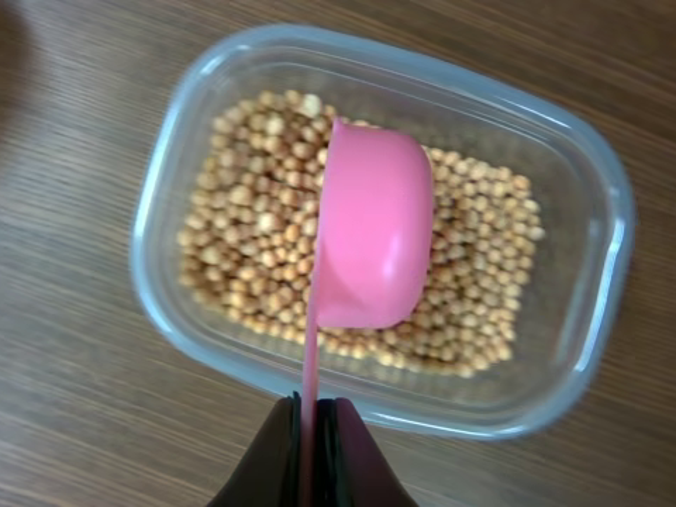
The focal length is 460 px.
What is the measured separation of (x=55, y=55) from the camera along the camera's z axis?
206mm

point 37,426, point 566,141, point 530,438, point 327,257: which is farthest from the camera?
point 530,438

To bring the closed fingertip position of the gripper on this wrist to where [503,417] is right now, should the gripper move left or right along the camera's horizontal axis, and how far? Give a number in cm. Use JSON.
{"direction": "right", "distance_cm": 6.1}

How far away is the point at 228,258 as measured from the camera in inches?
6.82

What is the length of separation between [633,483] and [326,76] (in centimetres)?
24.7

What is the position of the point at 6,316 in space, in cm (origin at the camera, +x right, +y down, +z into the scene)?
(-15.5, 2.9, 20.4)

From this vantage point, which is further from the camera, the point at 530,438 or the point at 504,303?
the point at 530,438

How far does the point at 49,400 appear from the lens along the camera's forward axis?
0.206m

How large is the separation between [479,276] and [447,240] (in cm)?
2.1

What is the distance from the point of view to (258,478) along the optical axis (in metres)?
0.061

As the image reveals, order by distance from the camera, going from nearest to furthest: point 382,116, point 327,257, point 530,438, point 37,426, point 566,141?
point 327,257, point 566,141, point 382,116, point 37,426, point 530,438

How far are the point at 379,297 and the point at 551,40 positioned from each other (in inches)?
6.96

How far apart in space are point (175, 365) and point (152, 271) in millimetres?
87

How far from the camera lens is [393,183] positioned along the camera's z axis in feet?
0.469

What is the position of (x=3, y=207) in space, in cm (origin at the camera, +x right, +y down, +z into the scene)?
(-15.6, -2.1, 20.4)

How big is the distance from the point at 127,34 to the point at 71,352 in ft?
0.501

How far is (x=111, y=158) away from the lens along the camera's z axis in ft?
0.687

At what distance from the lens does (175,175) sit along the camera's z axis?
0.472ft

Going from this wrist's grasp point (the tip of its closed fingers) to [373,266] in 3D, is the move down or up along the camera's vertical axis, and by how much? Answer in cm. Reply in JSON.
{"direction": "up", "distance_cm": 3.1}

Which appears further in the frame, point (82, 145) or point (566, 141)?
point (82, 145)

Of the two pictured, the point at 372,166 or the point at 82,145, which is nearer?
the point at 372,166

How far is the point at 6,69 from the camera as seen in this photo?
0.669 ft

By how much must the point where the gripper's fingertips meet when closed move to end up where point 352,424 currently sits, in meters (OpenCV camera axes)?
(0.008, -0.005, -0.016)

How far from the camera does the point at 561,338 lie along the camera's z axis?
166 mm

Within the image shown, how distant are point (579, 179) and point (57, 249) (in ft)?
0.728

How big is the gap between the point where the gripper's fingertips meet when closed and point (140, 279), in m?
0.078

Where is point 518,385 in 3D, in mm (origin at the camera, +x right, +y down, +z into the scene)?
(65, 47, 167)
